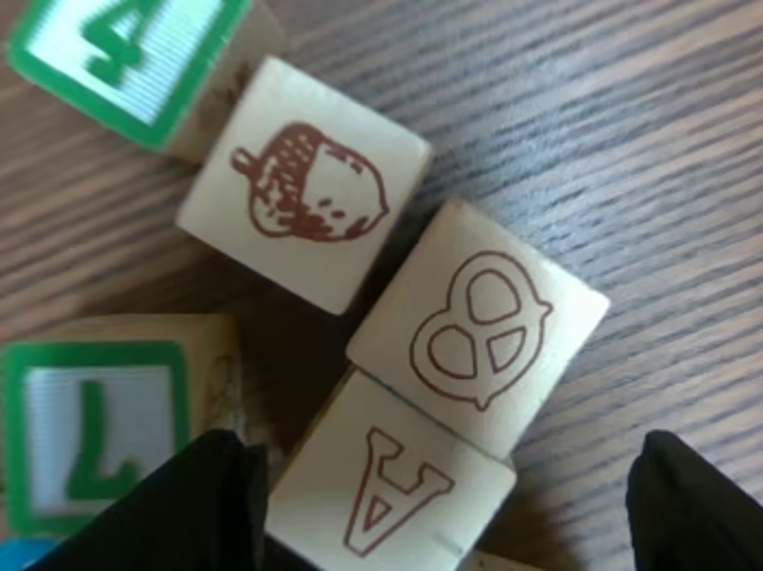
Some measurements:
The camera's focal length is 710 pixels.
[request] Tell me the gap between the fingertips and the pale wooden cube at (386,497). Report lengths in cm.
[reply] 1.6
